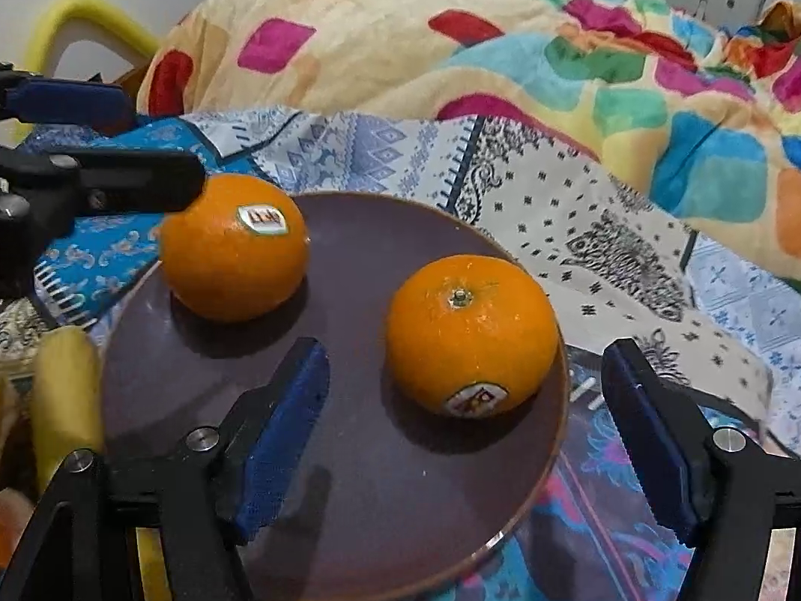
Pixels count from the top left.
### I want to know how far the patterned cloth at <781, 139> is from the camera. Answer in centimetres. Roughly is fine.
44 cm

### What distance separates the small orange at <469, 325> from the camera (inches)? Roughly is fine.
6 in

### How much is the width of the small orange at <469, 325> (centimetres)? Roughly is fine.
6 cm

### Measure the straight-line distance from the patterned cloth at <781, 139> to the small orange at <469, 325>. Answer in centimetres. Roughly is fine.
49 cm

